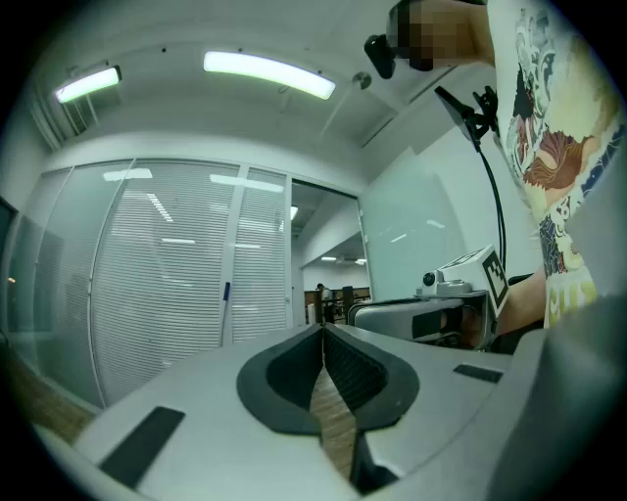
The direct distance between the surface at column 271, row 315 and the surface at column 387, row 187 works out to 165 cm.
The camera is separated from the surface at column 271, row 315 by 105 cm.
In camera coordinates, the surface at column 422, row 244 has a depth of 109 cm.
When the surface at column 271, row 292 and the surface at column 387, row 187 are compared by distance to the camera, the closer is the surface at column 271, row 292.
